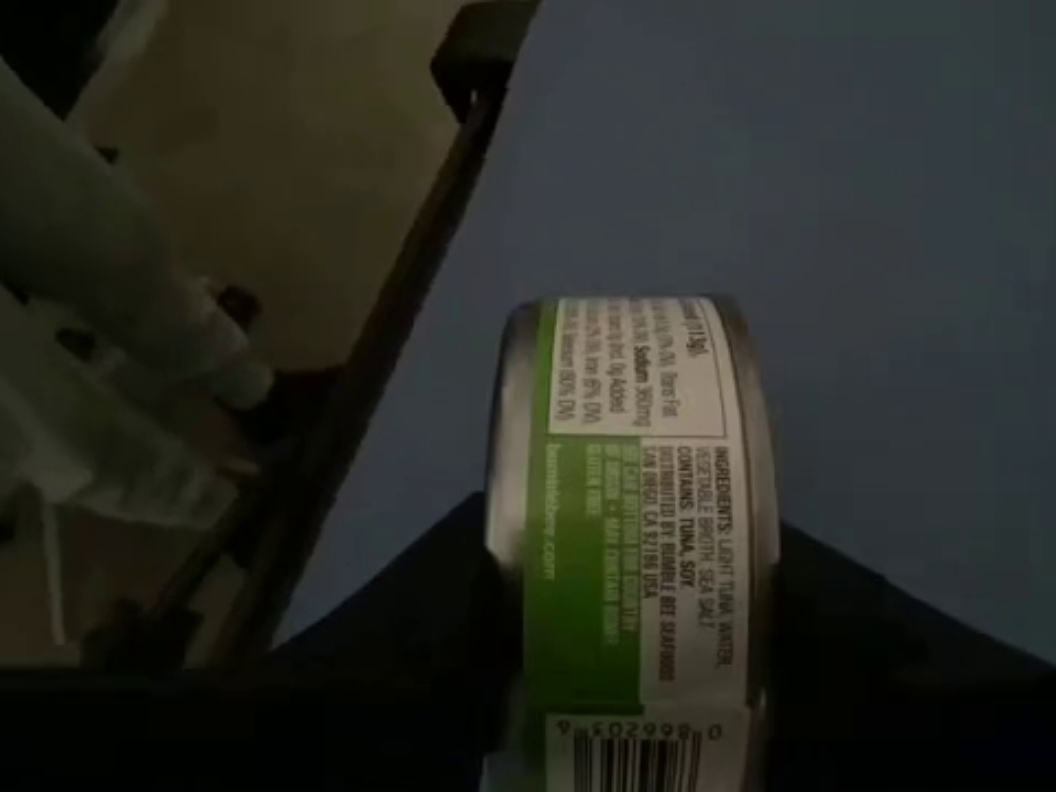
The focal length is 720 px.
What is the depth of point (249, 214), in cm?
134.7
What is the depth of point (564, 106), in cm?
21.6
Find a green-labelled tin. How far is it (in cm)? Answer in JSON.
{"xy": [636, 529], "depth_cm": 8.1}
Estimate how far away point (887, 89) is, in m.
0.186
